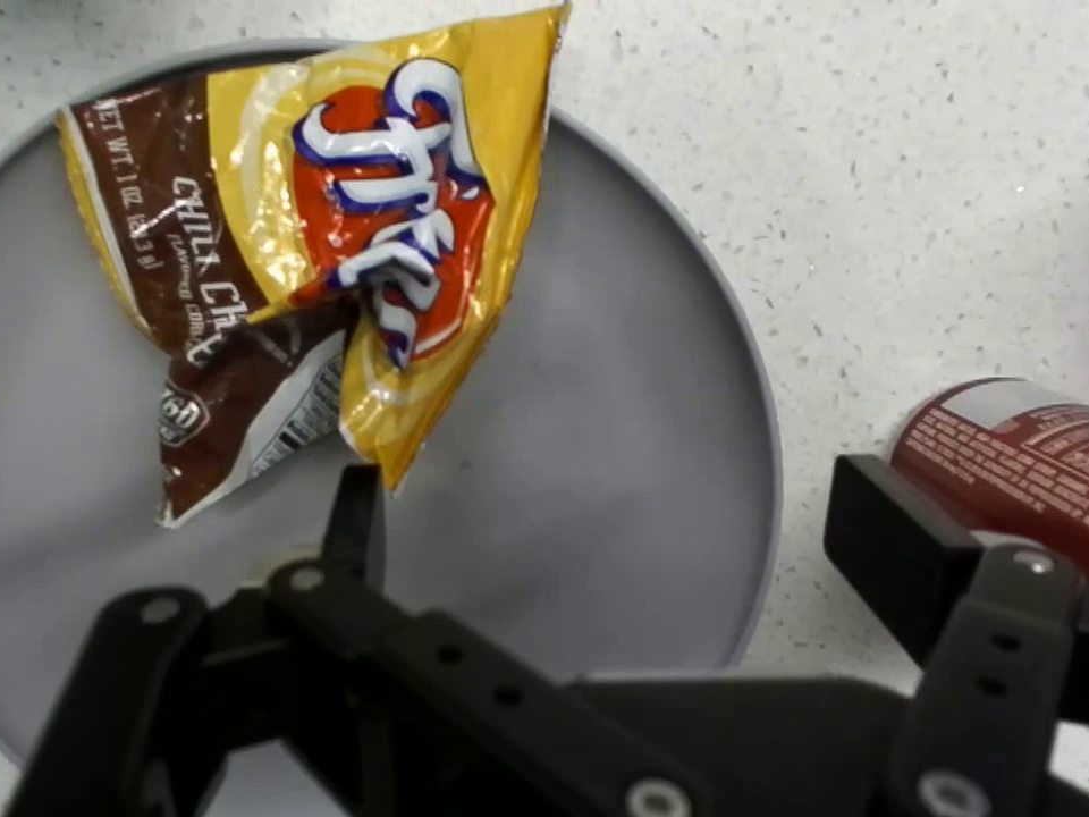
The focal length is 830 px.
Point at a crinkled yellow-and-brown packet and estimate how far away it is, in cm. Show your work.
Position in the image: (310, 188)
Edges: (311, 58), (391, 487)
Span in pixels = √((391 − 311)² + (487 − 58)²) = 436 px
True span ≈ 10.9 cm
Distance from the camera = focal length × true span ÷ span in pixels = 830 × 10.9 ÷ 436 = 20.8 cm
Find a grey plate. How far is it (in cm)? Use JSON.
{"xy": [587, 503], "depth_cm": 25.5}
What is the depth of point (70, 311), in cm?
24.0
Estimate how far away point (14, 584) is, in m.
0.263
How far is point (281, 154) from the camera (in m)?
0.206
